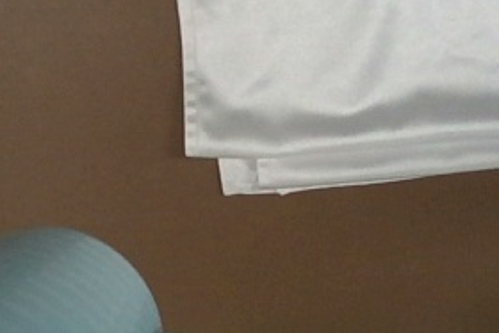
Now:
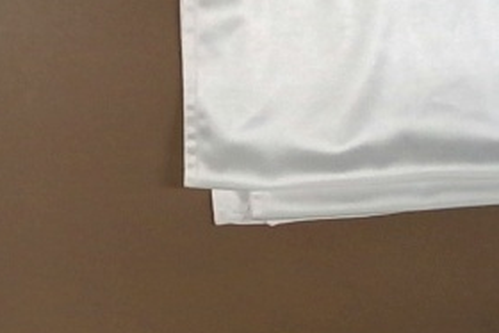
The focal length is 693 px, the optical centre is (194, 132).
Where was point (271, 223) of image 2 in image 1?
[282, 192]
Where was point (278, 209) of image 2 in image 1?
[287, 177]
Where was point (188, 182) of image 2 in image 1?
[189, 151]
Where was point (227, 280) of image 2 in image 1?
[239, 252]
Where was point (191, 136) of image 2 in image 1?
[191, 103]
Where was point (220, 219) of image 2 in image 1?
[228, 190]
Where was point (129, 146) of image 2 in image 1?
[131, 117]
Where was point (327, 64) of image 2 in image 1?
[332, 21]
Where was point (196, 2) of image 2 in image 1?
out of view
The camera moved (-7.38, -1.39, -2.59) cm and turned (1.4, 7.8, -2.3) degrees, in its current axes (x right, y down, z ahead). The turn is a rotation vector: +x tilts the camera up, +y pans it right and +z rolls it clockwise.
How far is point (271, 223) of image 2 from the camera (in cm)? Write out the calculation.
Match in image 1: (282, 192)
Lens distortion: small
With the camera's turn undone = (282, 192) rotated by (-1.4, -7.8, 2.3) degrees = (185, 210)
Disparity in x = 185 - 271 = -86 px
Pixels from centre = 185 - 194 = -9 px
Depth = (focal length * move right - pixels from centre * move ahead) / disparity = (693 * (-7.38) - (-9) * (-2.59)) / (-86) = (-5114.34 - 23.31) / (-86) = -5137.65 / (-86) = 59.7 cm
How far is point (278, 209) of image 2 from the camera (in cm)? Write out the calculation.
Match in image 1: (287, 177)
Lens distortion: small
With the camera's turn undone = (287, 177) rotated by (-1.4, -7.8, 2.3) degrees = (190, 195)
Disparity in x = 190 - 278 = -88 px
Pixels from centre = 190 - 194 = -4 px
Depth = (focal length * move right - pixels from centre * move ahead) / disparity = (693 * (-7.38) - (-4) * (-2.59)) / (-88) = (-5114.34 - 10.36) / (-88) = -5124.7 / (-88) = 58.2 cm
